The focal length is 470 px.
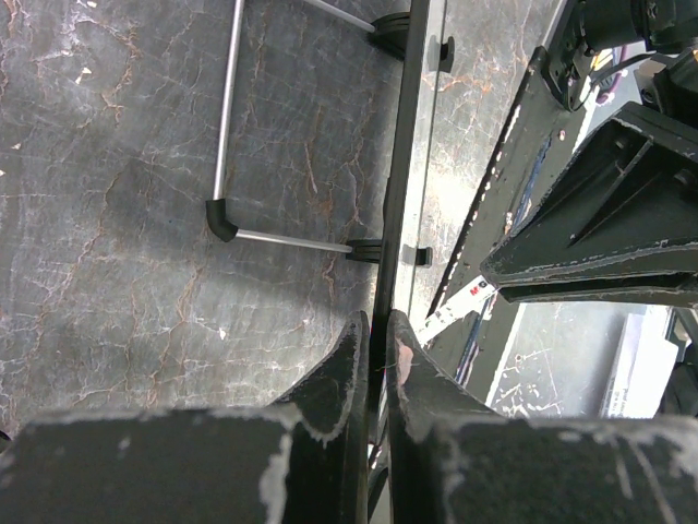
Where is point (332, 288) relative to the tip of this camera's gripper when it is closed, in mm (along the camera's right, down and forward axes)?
(-21, 0, 183)

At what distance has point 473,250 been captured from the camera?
1.406 feet

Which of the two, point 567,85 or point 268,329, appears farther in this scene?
point 567,85

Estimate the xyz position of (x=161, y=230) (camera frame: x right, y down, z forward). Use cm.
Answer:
(-9.9, -1.7, 26.0)

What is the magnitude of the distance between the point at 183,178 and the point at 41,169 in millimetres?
64

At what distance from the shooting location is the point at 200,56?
0.866ft

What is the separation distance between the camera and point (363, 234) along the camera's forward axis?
346 millimetres

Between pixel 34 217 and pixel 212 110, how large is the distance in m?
0.103

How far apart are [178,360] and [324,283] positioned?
10.5 centimetres

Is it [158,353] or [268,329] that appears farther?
[268,329]

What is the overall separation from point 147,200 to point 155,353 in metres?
0.082

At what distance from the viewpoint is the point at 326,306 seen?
0.331m

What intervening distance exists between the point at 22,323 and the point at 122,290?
44 millimetres

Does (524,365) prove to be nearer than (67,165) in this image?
No

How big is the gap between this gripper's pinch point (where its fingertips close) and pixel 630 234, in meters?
0.097

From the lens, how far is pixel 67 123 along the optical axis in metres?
0.230

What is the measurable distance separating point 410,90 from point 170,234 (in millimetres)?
171

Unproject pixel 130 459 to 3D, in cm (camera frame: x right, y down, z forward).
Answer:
(-1.5, 1.4, 3.4)

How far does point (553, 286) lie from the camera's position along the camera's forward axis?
0.184 meters

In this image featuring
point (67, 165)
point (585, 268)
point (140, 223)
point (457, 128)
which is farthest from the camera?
point (457, 128)

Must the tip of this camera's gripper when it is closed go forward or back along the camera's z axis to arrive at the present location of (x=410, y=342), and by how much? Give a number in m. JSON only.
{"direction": "back", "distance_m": 0.036}

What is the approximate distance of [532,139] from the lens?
47.2cm

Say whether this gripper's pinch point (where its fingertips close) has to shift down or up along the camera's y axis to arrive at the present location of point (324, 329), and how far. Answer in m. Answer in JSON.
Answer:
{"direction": "down", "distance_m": 0.028}

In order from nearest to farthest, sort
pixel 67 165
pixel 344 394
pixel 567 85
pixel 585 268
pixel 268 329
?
1. pixel 344 394
2. pixel 585 268
3. pixel 67 165
4. pixel 268 329
5. pixel 567 85

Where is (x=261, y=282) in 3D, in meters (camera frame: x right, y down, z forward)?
(-0.054, 0.013, 0.298)

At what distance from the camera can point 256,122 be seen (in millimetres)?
288

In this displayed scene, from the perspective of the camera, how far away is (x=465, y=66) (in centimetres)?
39.9
